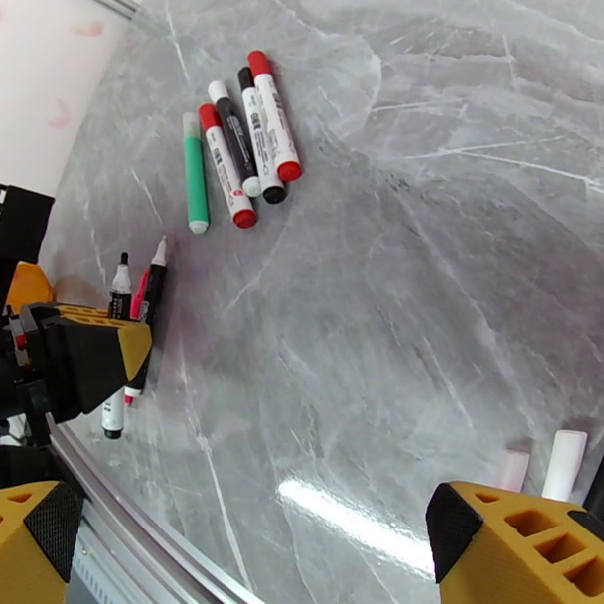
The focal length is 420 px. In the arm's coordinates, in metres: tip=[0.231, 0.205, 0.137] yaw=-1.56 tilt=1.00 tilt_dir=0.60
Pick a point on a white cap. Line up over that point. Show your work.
White cap: pixel (568, 441)
Going straight down, the gripper lands at: (429, 460)
Error right in the picture ≈ 0.072 m
Error up in the picture ≈ 0.002 m
Picture right, in the arm's axes = (cos(yaw), sin(yaw)) = (cos(-1.56), sin(-1.56)) = (0.011, -1.000)
Picture up, in the arm's axes = (-sin(yaw), cos(yaw)) = (1.000, 0.011)
Move = error right * picture right + error up * picture up = 0.072 * (0.011, -1.000) + 0.002 * (1.000, 0.011) = (0.003, -0.072) m
Target = tip + move = (0.231, 0.205) + (0.003, -0.072) = (0.234, 0.133) m
Length of the move = sqrt(0.003^2 + (-0.072)^2) = 0.072 m
Lined up before moving (within 0.02 m)? 0.072 >= 0.02, so no
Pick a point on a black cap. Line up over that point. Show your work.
Black cap: pixel (245, 76)
Going straight down, the gripper lands at: (429, 460)
Error right in the picture ≈ -0.101 m
Error up in the picture ≈ 0.297 m
Picture right, in the arm's axes = (cos(yaw), sin(yaw)) = (cos(-1.56), sin(-1.56)) = (0.011, -1.000)
Picture up, in the arm's axes = (-sin(yaw), cos(yaw)) = (1.000, 0.011)
Move = error right * picture right + error up * picture up = -0.101 * (0.011, -1.000) + 0.297 * (1.000, 0.011) = (0.296, 0.104) m
Target = tip + move = (0.231, 0.205) + (0.296, 0.104) = (0.527, 0.309) m
Length of the move = sqrt(0.296^2 + 0.104^2) = 0.314 m
Lined up before moving (within 0.02 m)? 0.314 >= 0.02, so no
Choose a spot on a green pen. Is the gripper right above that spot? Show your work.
Green pen: pixel (194, 154)
Going straight down, the gripper lands at: (429, 460)
Error right in the picture ≈ -0.165 m
Error up in the picture ≈ 0.247 m
Picture right, in the arm's axes = (cos(yaw), sin(yaw)) = (cos(-1.56), sin(-1.56)) = (0.011, -1.000)
Picture up, in the arm's axes = (-sin(yaw), cos(yaw)) = (1.000, 0.011)
Move = error right * picture right + error up * picture up = -0.165 * (0.011, -1.000) + 0.247 * (1.000, 0.011) = (0.245, 0.168) m
Target = tip + move = (0.231, 0.205) + (0.245, 0.168) = (0.476, 0.373) m
Length of the move = sqrt(0.245^2 + 0.168^2) = 0.297 m
Lined up (within 0.02 m)? 0.297 >= 0.02, so no
